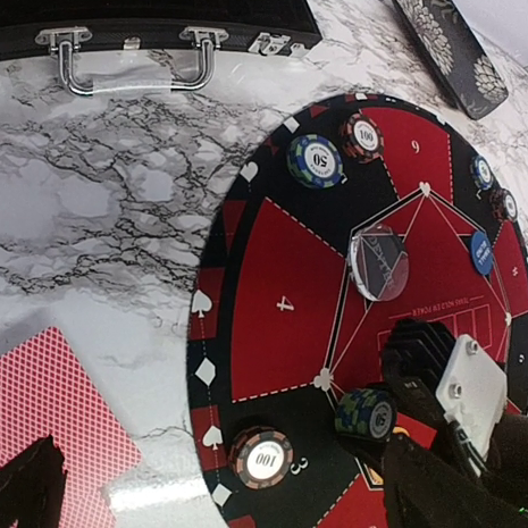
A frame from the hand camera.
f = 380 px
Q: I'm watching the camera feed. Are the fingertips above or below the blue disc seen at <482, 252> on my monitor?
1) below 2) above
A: 1
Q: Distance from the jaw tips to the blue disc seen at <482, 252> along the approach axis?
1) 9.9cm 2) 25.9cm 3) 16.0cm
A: 2
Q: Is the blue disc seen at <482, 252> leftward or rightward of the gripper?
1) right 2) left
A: 1
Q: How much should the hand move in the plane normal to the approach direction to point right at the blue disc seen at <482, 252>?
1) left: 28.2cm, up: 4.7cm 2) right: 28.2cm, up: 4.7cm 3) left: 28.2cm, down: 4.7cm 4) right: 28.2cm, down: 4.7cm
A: 4
